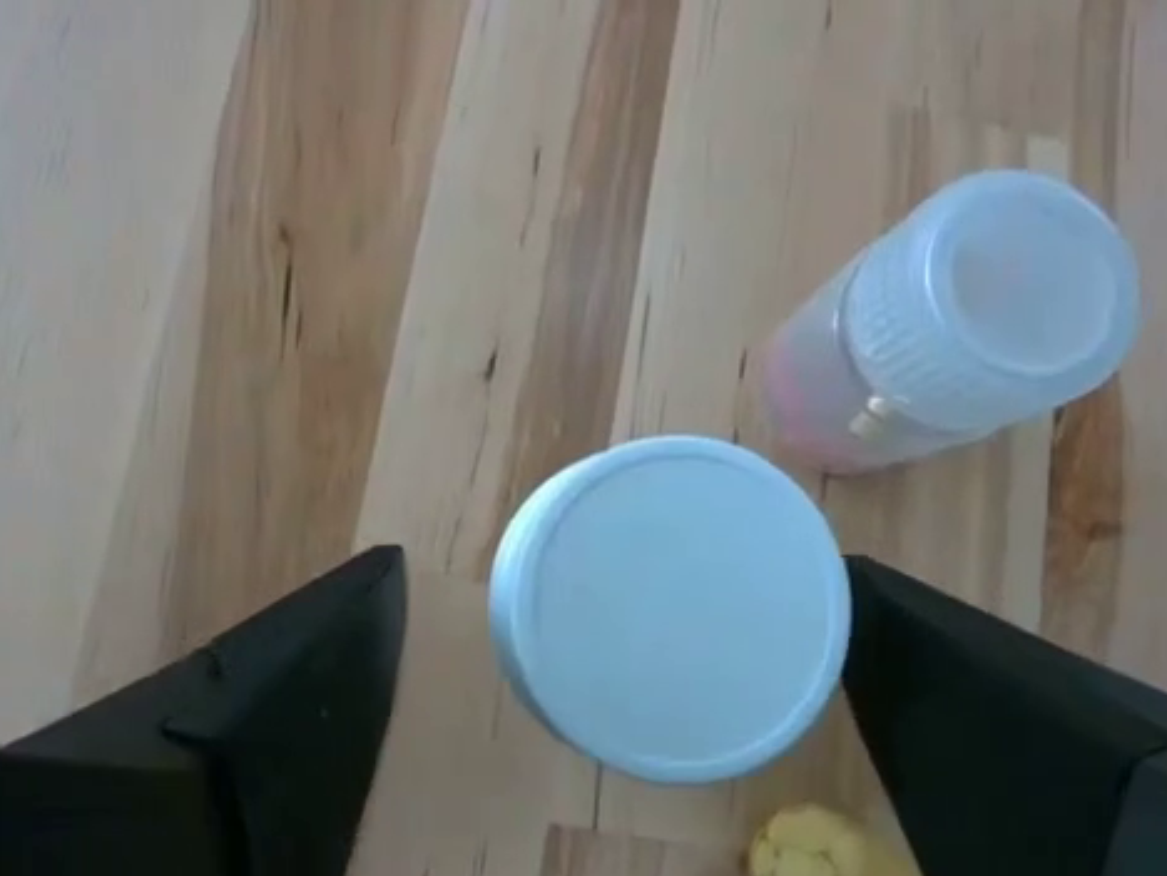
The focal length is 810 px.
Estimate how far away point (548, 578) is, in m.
0.080
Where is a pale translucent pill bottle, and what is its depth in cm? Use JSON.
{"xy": [966, 327], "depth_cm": 10.2}
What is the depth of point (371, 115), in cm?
16.3
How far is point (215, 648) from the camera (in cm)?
7.6
